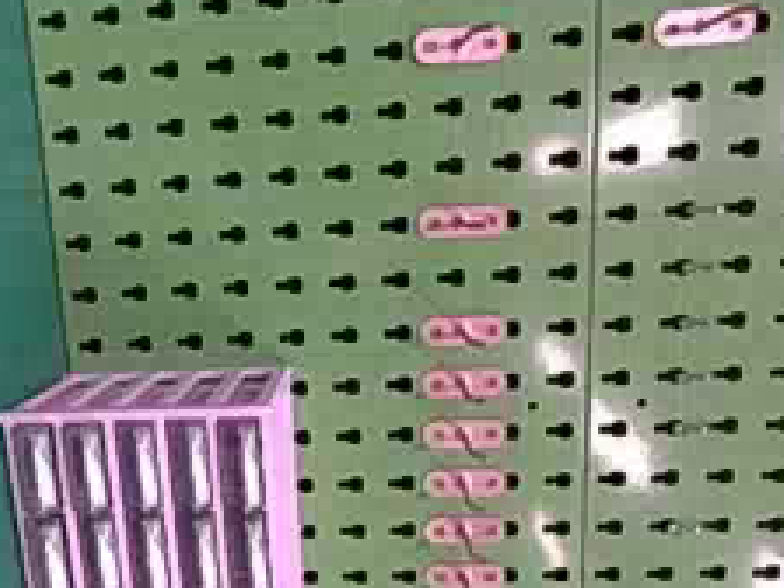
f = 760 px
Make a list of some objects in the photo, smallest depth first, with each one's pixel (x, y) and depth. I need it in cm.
pink pegboard hook: [698, 26]; 62.3 cm
pink pegboard hook: [470, 43]; 64.1 cm
pink pegboard hook: [456, 218]; 67.9 cm
pink pegboard hook: [442, 330]; 70.3 cm
pink pegboard hook: [446, 383]; 71.3 cm
pink pegboard hook: [442, 435]; 72.6 cm
pink pegboard hook: [446, 484]; 73.5 cm
pink pegboard hook: [442, 530]; 74.7 cm

